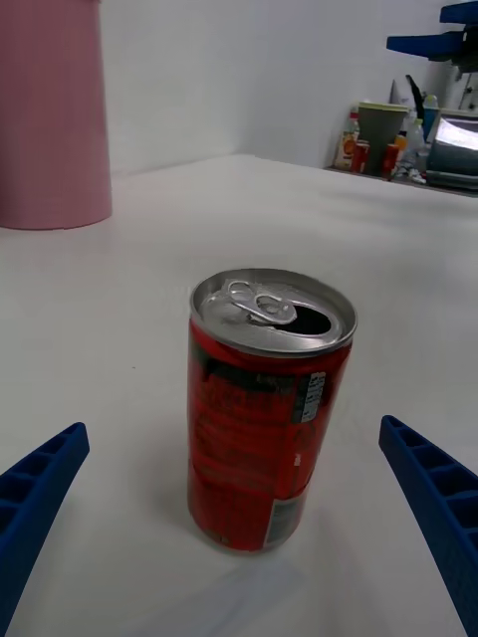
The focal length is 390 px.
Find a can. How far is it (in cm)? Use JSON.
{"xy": [263, 418], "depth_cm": 11.6}
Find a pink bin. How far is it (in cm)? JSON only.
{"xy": [51, 110], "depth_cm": 38.9}
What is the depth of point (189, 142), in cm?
81.1
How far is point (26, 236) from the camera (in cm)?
42.7
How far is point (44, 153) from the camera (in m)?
0.404
